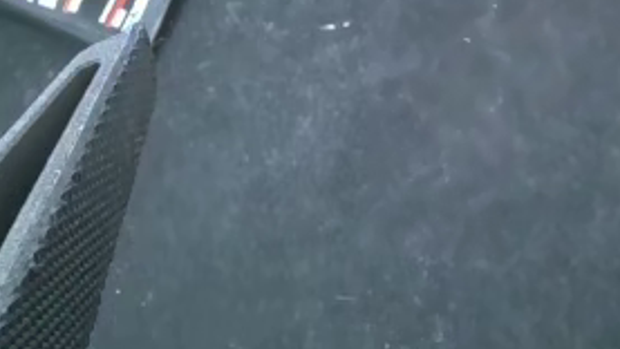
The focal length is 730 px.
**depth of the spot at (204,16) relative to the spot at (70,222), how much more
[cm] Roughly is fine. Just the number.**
18

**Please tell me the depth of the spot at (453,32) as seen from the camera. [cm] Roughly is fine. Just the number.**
25

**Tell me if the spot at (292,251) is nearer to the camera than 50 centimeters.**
Yes.

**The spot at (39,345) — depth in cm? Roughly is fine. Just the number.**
9

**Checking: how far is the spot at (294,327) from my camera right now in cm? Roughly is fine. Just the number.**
23

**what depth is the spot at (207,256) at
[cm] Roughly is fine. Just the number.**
24

